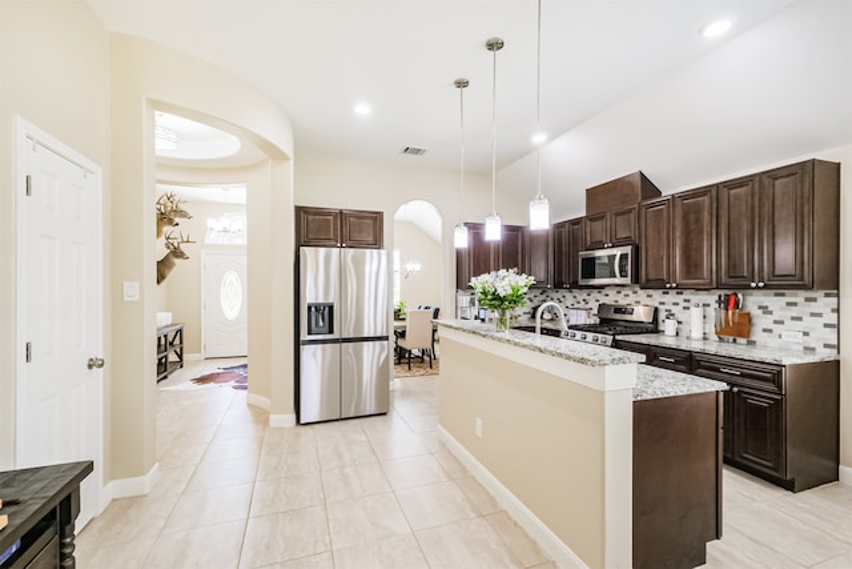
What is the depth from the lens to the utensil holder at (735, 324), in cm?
332.6
